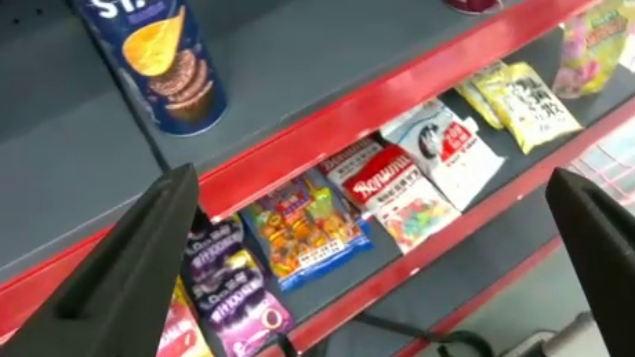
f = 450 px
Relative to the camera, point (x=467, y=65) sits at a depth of 16.8 in.
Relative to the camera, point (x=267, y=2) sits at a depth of 19.0 in.
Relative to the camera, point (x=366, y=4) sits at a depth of 18.0 in.
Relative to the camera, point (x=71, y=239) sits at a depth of 13.3 in.
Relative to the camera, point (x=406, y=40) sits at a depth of 16.3 in.
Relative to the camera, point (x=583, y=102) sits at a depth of 34.9 in.
